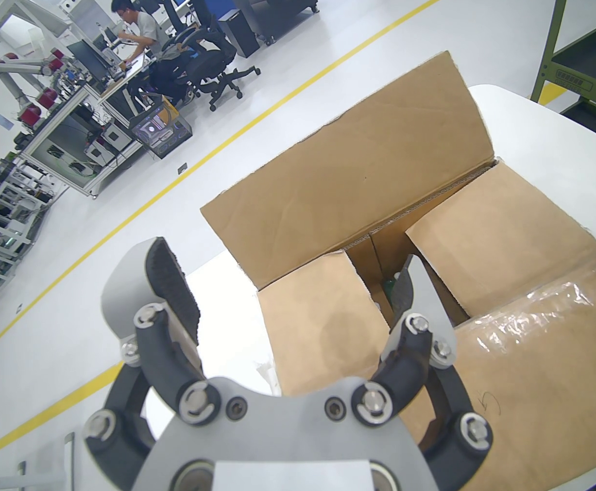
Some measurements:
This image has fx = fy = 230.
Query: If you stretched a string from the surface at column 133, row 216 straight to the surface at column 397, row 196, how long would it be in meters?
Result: 2.55
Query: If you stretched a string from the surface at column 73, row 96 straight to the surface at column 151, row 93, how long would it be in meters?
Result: 0.82
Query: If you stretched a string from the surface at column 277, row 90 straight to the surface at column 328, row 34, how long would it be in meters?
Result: 0.86
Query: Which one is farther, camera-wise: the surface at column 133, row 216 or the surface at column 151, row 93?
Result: surface at column 151, row 93
